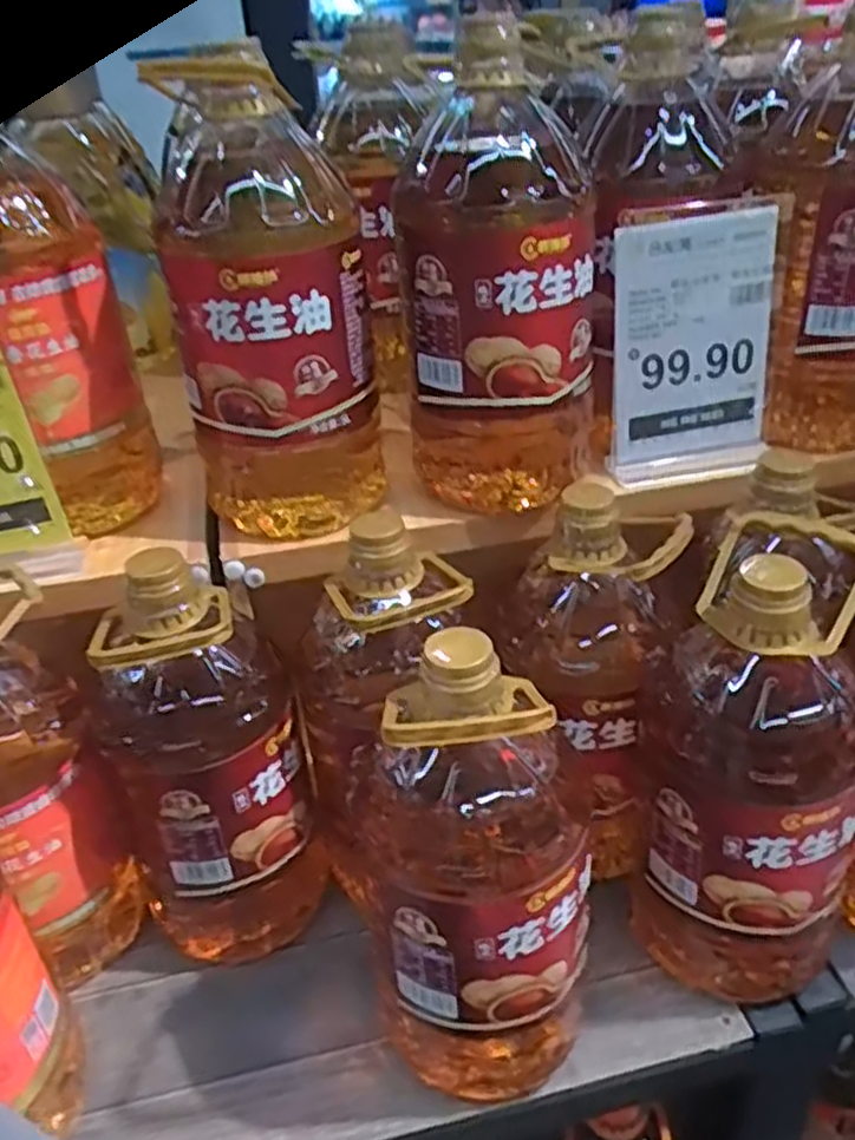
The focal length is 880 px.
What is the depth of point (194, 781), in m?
0.625
